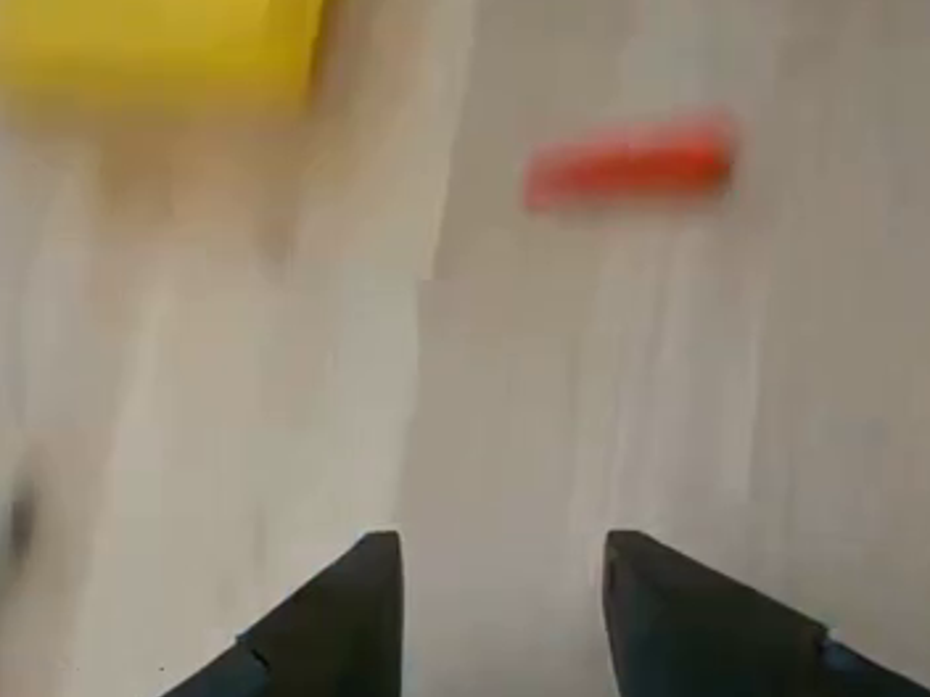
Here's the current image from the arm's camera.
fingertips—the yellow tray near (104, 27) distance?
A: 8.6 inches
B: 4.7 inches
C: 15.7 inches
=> A: 8.6 inches
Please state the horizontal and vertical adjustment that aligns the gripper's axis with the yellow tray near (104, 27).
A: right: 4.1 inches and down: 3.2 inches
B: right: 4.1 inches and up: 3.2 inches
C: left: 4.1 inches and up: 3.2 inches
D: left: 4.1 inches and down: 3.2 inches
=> C: left: 4.1 inches and up: 3.2 inches
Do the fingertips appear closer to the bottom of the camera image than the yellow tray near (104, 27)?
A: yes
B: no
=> A: yes
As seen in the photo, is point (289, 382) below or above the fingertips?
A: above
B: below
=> A: above
